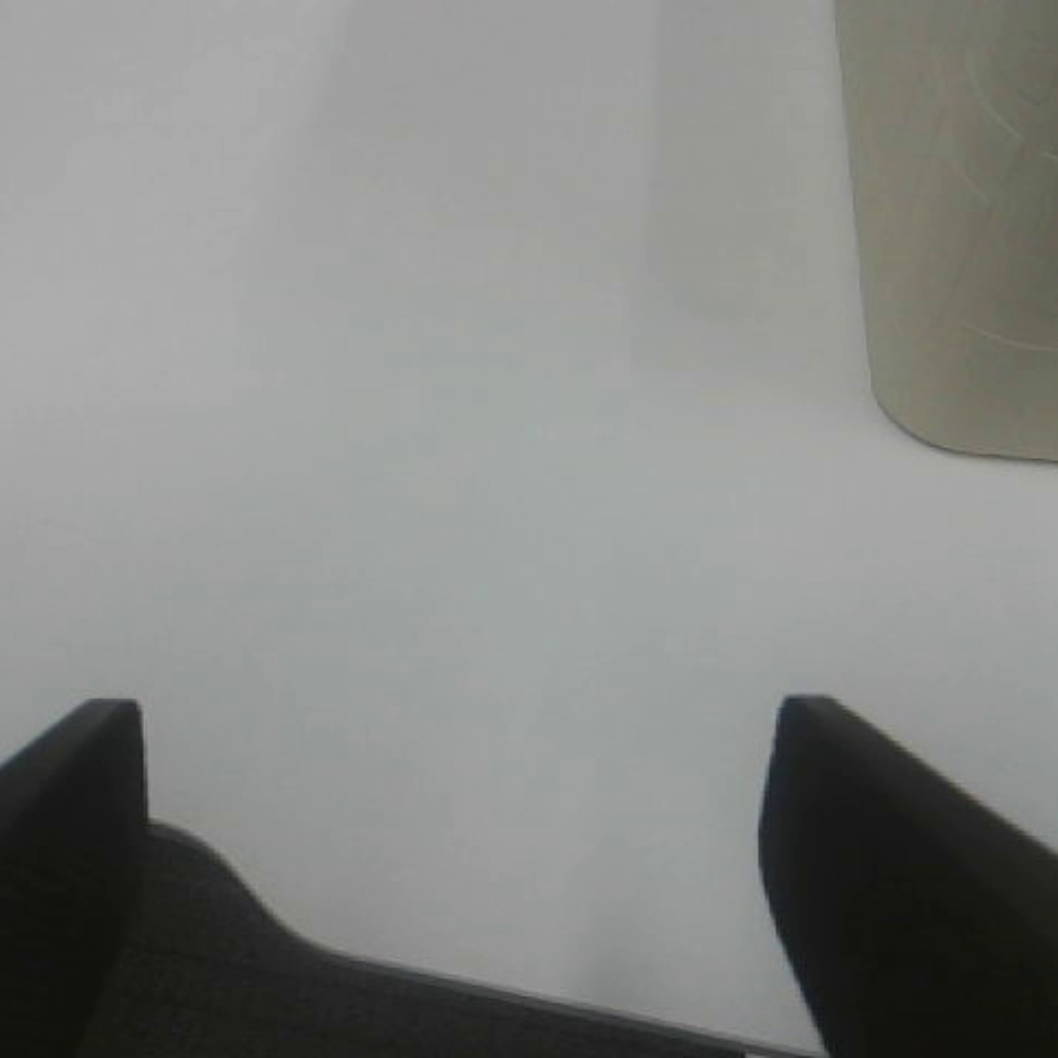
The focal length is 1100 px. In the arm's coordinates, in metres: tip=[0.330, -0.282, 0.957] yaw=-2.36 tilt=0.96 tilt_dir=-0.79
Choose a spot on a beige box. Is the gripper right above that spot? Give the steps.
Beige box: pixel (1006, 221)
Going straight down, the gripper lands at: (431, 1055)
Offset right in the image ≈ 0.156 m
Offset up in the image ≈ 0.192 m
Image right, in the arm's axes = (cos(yaw), sin(yaw)) = (cos(-2.36), sin(-2.36)) = (-0.710, -0.704)
Image up, in the arm's axes = (-sin(yaw), cos(yaw)) = (0.704, -0.710)
Move = offset right * image right + offset up * image up = 0.156 * (-0.710, -0.704) + 0.192 * (0.704, -0.710) = (0.024, -0.246) m
Goal = tip + move = (0.330, -0.282) + (0.024, -0.246) = (0.354, -0.528) m
Length of the move = sqrt(0.024^2 + (-0.246)^2) = 0.247 m
Lined up (within 0.02 m)? 0.247 >= 0.02, so no
